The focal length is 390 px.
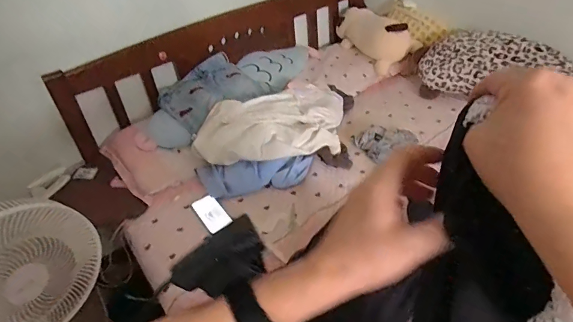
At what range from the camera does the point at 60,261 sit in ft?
2.982

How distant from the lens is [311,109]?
135.9 cm

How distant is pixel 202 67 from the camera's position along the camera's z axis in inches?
64.09

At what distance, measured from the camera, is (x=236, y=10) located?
5.772 feet

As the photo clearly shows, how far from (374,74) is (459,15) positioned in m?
0.470

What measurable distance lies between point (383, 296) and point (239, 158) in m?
0.685

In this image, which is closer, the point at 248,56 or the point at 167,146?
the point at 167,146

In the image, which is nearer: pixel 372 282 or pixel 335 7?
pixel 372 282

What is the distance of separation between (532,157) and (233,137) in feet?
3.801

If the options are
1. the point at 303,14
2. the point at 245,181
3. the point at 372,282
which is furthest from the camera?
the point at 303,14

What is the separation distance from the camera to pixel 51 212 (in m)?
0.858

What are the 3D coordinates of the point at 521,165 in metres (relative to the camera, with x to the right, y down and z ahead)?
(0.129, 0.002, 0.216)

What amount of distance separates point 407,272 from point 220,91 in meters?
1.333

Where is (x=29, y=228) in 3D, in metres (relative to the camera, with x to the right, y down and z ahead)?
(-0.538, 0.142, 0.825)

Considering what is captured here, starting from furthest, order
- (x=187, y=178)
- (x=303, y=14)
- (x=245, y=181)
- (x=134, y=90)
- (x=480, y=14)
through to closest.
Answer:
(x=303, y=14) > (x=480, y=14) > (x=134, y=90) > (x=187, y=178) > (x=245, y=181)

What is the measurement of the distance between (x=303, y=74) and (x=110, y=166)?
0.873 meters

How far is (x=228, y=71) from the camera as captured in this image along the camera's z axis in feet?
5.333

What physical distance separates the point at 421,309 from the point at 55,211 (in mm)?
791

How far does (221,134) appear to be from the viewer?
1.335 meters

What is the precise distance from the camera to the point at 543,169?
0.674ft

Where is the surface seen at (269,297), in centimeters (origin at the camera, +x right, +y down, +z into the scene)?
(-1.1, 9.4, 27.0)

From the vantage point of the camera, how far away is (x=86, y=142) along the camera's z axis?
5.003 ft

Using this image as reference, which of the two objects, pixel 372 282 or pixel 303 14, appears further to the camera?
pixel 303 14
